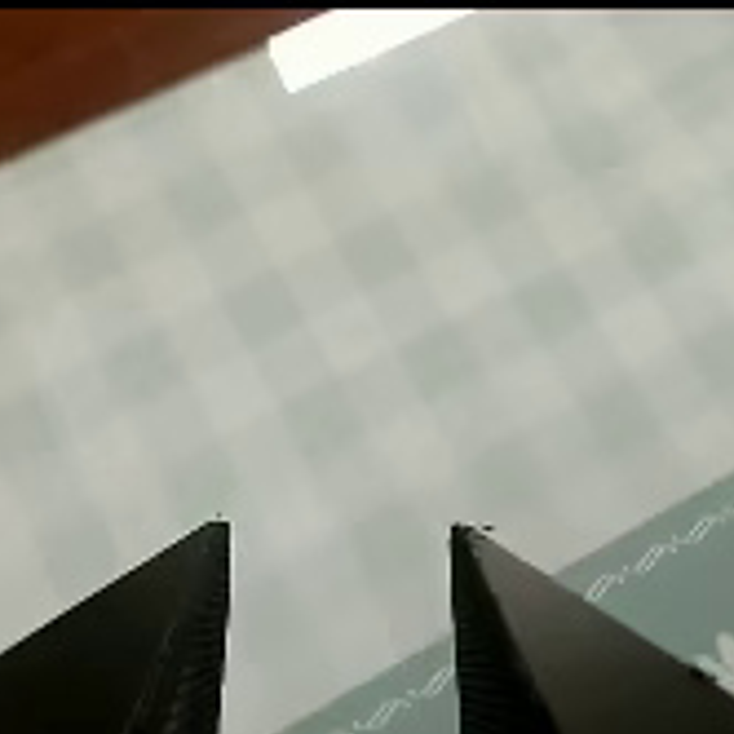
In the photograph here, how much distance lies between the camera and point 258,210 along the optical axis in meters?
0.64

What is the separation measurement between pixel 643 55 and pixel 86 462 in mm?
428

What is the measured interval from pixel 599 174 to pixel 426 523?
0.798 feet

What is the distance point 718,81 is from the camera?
2.240 feet

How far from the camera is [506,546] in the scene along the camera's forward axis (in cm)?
59.1

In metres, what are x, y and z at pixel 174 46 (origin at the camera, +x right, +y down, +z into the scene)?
(-0.121, -0.201, 0.671)

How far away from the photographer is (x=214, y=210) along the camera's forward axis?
63.8 centimetres

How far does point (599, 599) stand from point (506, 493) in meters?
0.08

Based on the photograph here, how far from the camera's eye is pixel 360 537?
1.930 ft

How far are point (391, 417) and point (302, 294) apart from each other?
90 millimetres

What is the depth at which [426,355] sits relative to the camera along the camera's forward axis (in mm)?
620

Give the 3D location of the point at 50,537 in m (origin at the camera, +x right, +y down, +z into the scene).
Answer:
(-0.173, 0.093, 0.578)

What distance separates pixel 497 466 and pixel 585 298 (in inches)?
4.61

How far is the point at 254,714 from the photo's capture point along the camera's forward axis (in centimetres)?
55.7

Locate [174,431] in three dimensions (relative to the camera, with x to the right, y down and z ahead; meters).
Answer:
(-0.109, 0.036, 0.599)

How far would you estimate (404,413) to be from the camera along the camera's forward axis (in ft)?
2.00

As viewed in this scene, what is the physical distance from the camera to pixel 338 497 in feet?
1.95

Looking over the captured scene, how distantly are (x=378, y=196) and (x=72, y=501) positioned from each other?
253mm
